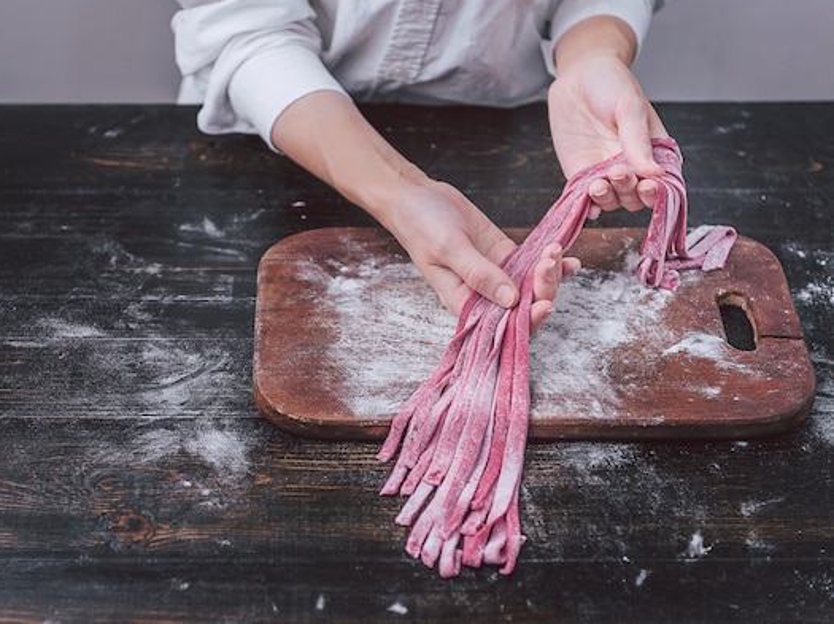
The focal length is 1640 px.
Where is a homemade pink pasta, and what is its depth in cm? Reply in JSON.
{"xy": [496, 386], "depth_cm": 121.6}
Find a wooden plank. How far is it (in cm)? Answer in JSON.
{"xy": [612, 391], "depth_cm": 122.0}
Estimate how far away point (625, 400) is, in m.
1.21
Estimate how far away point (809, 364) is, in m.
1.25
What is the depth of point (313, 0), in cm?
150.3
